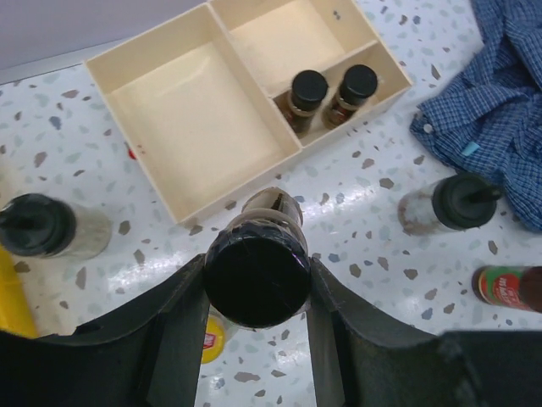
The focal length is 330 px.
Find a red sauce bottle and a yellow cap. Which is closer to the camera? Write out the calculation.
Red sauce bottle: pixel (505, 286), depth ≈ 39.1 cm
Yellow cap: pixel (215, 334), depth ≈ 23.4 cm
Compare the depths: 23.4 < 39.1
Closer to the camera: yellow cap
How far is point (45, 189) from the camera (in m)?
0.424
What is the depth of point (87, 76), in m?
0.453
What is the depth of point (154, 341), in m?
0.073
